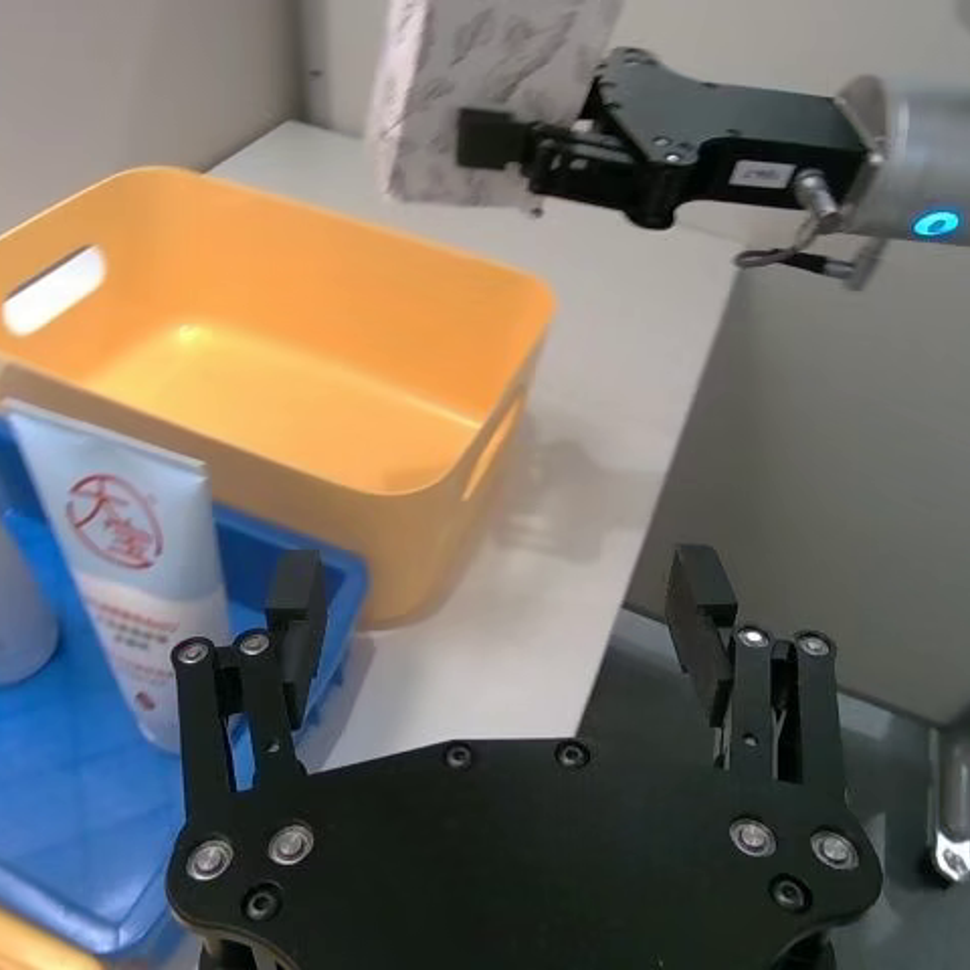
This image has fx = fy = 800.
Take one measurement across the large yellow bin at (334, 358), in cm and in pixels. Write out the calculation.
Physical size ~ 29.6 cm
Edges: (37, 216), (493, 473)
Size in the image = sqrt((493 - 37)**2 + (473 - 216)**2) = 523 px
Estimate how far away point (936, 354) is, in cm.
87.1
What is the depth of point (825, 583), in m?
1.159
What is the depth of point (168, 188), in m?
0.521
